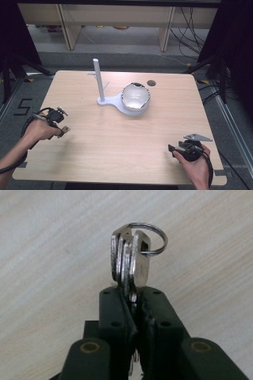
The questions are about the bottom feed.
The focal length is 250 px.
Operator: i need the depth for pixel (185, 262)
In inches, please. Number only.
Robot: 6.0
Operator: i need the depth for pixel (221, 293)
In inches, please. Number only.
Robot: 6.0
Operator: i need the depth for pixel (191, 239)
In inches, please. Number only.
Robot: 5.9
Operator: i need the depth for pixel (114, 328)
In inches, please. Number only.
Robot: 3.1
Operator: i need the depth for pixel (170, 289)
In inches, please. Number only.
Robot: 6.0
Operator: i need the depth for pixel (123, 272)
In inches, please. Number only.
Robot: 4.2
